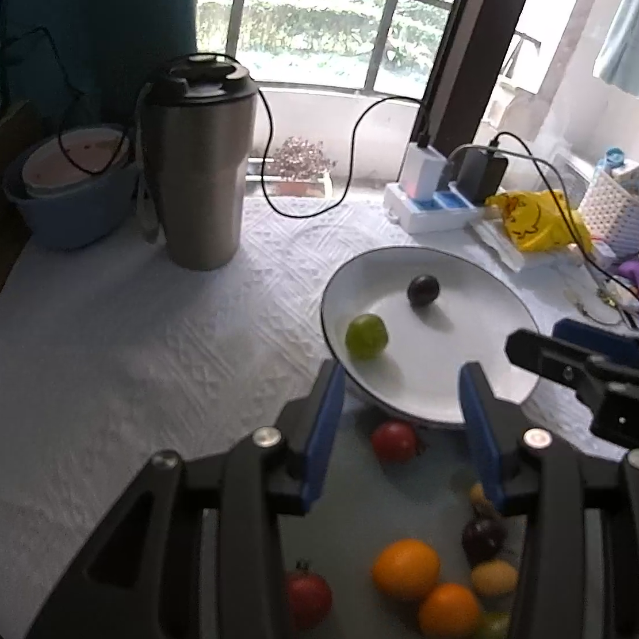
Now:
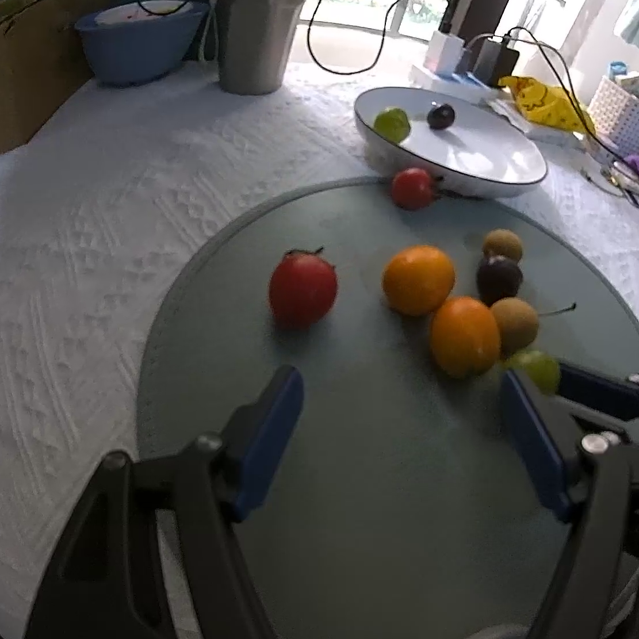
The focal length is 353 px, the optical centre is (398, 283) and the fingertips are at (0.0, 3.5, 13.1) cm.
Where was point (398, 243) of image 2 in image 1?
[383, 517]
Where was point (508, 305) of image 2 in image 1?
[490, 577]
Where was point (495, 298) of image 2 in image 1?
[479, 560]
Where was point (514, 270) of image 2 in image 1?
[498, 531]
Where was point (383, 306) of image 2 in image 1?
[375, 584]
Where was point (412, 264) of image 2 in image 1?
[397, 566]
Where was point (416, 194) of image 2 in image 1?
[398, 452]
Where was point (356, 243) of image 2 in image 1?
[341, 538]
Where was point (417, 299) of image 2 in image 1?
[405, 598]
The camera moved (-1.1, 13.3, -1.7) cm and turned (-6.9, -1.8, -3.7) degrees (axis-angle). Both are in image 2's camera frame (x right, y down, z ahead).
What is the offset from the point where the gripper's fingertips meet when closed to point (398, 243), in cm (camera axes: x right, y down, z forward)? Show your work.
In image 1: (383, 517)
Lens distortion: too large to triangulate
Depth: about 20.8 cm
Right of the camera = (x - centre x) * depth / focal length = (398 - 398) * 20.8 / 353 = 0.0 cm
Down from the camera = (y - centre y) * depth / focal length = (243 - 283) * 20.8 / 353 = -2.4 cm
From the fingertips = (right, down, depth) - fingertips = (0.0, -2.4, 20.8) - (0.0, 3.5, 13.1) = (0.0, -5.9, 7.7) cm
Between the fingers? no
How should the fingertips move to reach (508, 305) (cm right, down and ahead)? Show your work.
In image 1: (490, 577)
Lens distortion: too large to triangulate
Depth: about 17.2 cm
Right of the camera: about 5.6 cm
Down from the camera: about 1.1 cm
From the fingertips = (right, down, depth) - fingertips = (5.6, 1.1, 17.2) - (0.0, 3.5, 13.1) = (5.6, -2.4, 4.1) cm
Between the fingers? no
